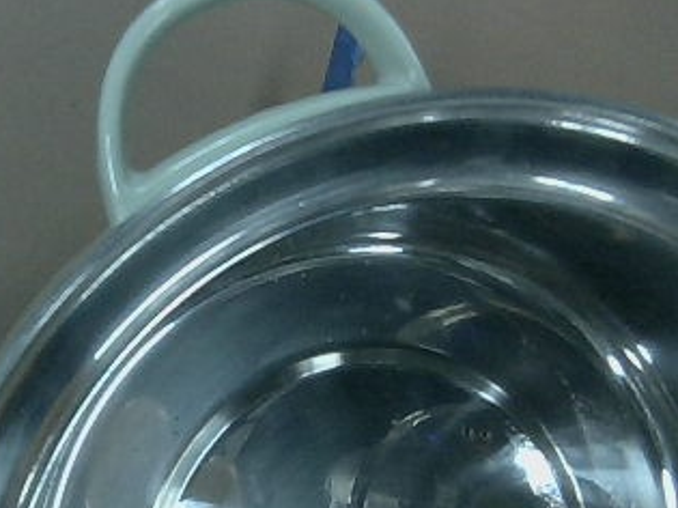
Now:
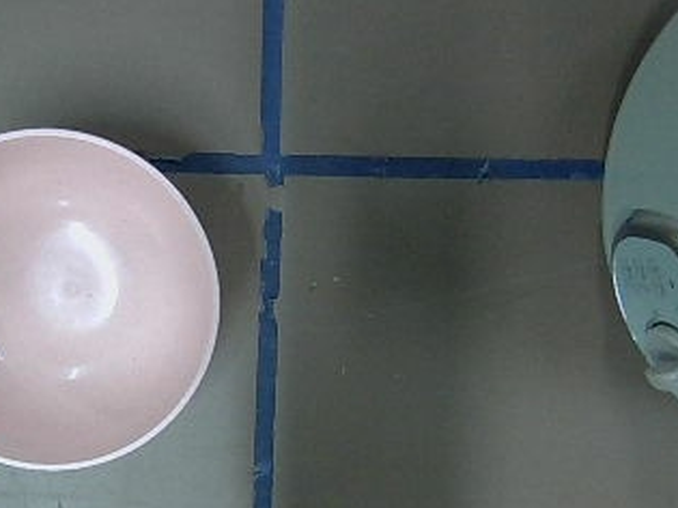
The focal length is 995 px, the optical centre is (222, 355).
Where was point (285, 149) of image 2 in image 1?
out of view
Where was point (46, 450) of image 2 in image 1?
out of view
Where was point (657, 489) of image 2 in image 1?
out of view
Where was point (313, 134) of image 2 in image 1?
out of view
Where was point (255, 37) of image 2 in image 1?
out of view
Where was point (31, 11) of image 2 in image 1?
out of view
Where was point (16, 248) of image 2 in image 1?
out of view
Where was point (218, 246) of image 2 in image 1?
out of view
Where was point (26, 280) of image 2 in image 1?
out of view
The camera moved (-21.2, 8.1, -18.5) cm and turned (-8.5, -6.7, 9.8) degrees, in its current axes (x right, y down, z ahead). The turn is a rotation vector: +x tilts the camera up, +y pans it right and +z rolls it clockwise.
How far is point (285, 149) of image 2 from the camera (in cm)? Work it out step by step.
Match in image 1: out of view, so can't triangulate
Estimated depth: about 49.0 cm
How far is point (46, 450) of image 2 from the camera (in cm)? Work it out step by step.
Match in image 1: out of view, so can't triangulate
Estimated depth: about 45.7 cm
